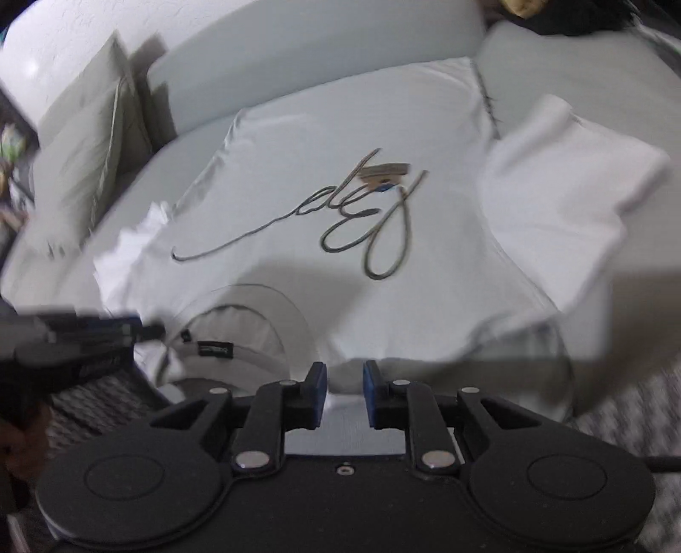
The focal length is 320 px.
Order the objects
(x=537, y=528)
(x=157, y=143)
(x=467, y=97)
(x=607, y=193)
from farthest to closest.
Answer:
(x=157, y=143), (x=467, y=97), (x=607, y=193), (x=537, y=528)

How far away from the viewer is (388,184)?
0.297 metres

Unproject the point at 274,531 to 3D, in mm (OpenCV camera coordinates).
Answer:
(-11, 37, 39)

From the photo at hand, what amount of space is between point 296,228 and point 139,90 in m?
0.868

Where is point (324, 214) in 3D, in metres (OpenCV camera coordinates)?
(-0.022, -0.080, 0.300)

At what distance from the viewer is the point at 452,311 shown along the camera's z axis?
0.195 metres

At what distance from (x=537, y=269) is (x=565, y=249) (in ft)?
0.085

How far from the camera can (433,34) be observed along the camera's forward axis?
414mm

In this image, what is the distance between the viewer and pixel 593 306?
0.156 m

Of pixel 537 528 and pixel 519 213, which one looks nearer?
pixel 537 528

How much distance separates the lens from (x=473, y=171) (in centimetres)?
27.5

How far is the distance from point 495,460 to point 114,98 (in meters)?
0.987

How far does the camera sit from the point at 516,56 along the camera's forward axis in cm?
34.2

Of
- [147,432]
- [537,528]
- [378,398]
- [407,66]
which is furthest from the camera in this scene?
[407,66]

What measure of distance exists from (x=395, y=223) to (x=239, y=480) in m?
0.236

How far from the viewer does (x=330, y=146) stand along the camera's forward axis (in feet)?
1.285

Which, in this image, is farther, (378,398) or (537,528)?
(378,398)

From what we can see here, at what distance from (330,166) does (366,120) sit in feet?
0.388

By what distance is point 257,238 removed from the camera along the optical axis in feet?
1.040

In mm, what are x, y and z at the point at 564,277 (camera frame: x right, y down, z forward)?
(143, -13, 174)

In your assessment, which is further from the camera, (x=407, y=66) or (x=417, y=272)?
(x=407, y=66)

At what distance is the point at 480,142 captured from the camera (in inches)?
12.09

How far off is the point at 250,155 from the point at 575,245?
1.551ft
